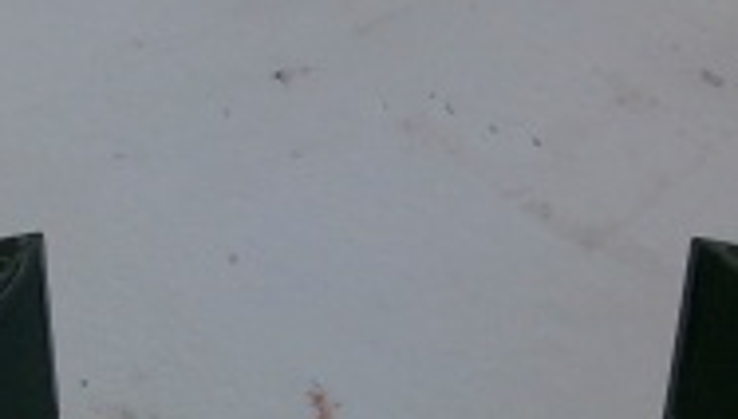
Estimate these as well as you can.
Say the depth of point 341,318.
Approx. 8.5 inches
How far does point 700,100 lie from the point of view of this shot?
Approx. 11.6 inches
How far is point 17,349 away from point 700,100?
Approx. 10.2 inches
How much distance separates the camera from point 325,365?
Approx. 8.1 inches
